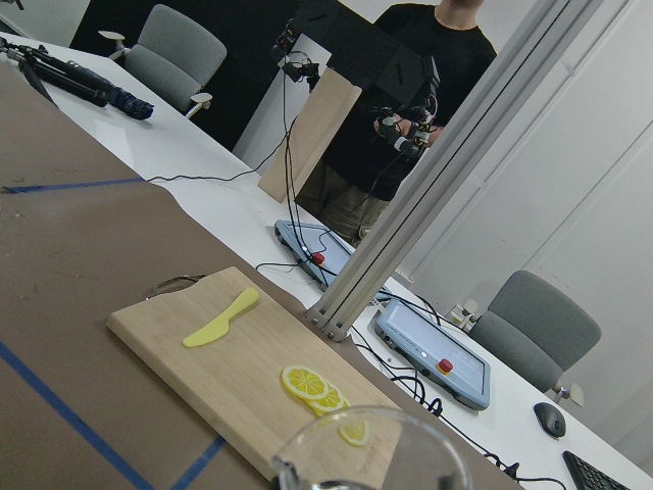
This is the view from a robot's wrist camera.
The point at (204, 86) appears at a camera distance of 258.8 centimetres.
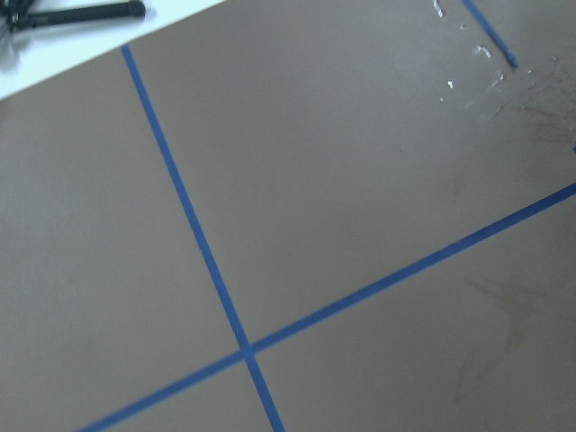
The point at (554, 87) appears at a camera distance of 48.2 centimetres.
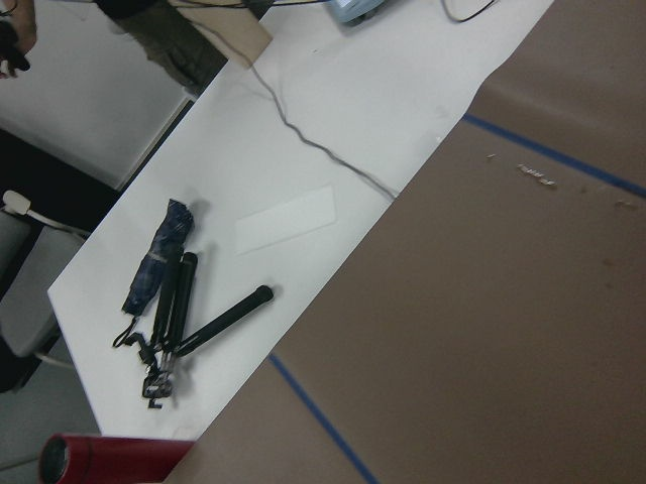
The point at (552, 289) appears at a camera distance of 44.5 centimetres.
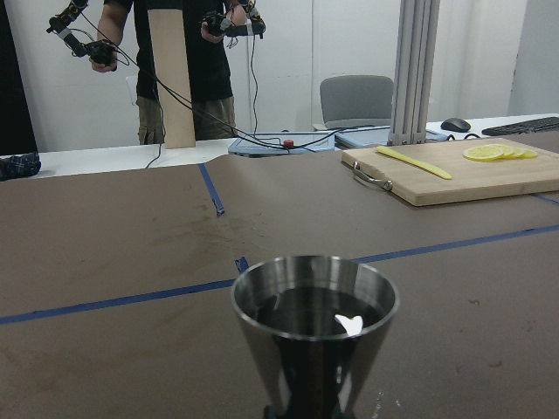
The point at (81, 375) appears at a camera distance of 25.1 centimetres.
